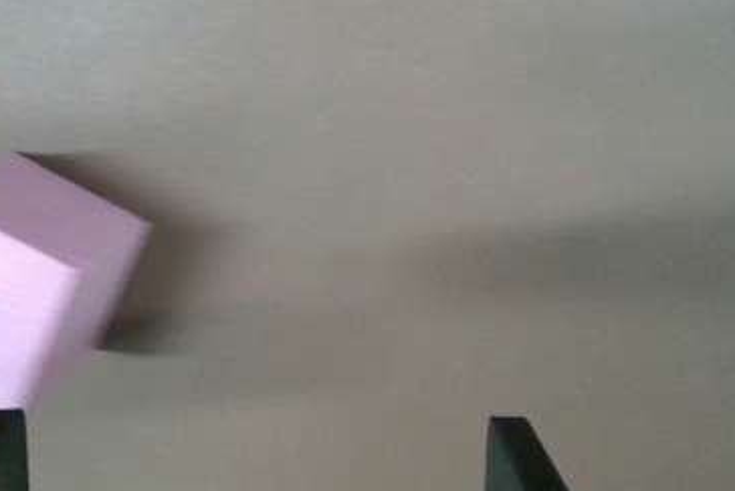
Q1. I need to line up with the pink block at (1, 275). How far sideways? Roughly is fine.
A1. Around 0.09 m left.

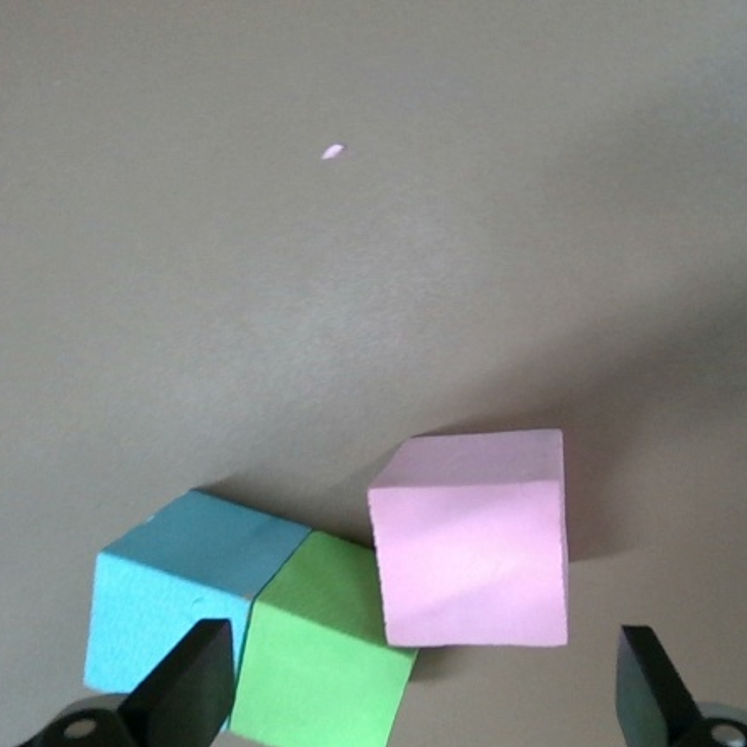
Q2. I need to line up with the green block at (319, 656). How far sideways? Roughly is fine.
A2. Around 0.04 m left.

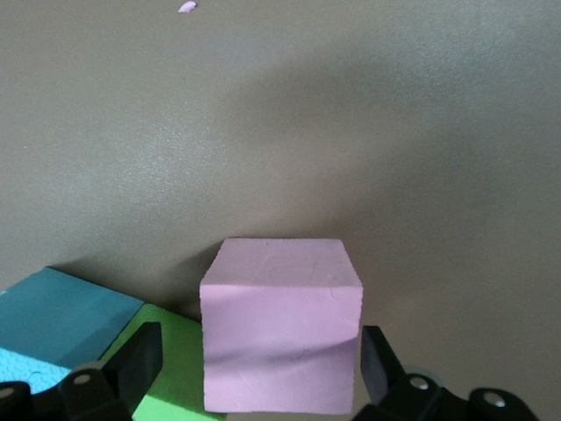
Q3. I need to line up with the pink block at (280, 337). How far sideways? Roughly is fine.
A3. Around 0.01 m right.

